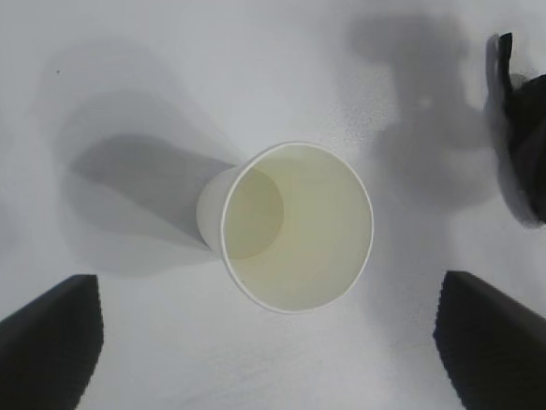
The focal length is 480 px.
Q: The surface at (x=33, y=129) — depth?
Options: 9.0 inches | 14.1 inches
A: 9.0 inches
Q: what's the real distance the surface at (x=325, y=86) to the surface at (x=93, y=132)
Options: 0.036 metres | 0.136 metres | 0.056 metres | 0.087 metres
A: 0.136 metres
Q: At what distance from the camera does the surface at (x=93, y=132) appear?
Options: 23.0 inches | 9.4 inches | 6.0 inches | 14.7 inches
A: 9.4 inches
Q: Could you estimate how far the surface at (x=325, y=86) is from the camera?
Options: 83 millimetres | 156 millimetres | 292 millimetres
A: 292 millimetres
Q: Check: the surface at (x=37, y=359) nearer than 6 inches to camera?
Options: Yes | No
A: Yes
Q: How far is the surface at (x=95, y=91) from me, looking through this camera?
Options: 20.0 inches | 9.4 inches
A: 9.4 inches
